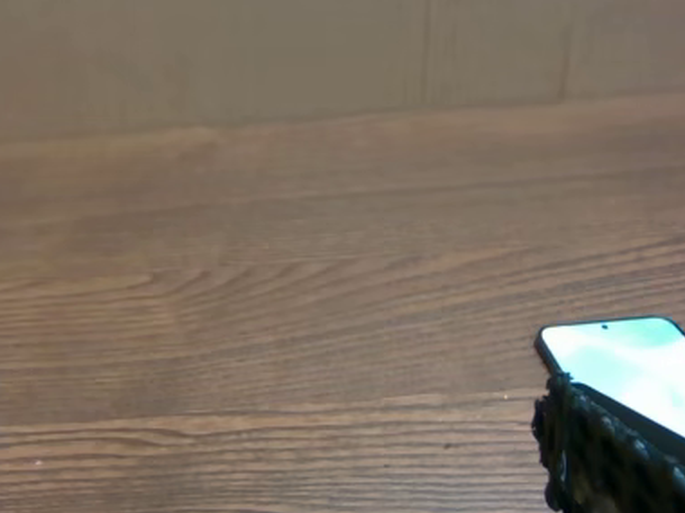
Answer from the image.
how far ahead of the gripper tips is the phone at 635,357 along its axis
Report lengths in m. 0.161 m.
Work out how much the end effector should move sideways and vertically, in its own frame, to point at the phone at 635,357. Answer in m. 0.187 m right, 0.131 m down.
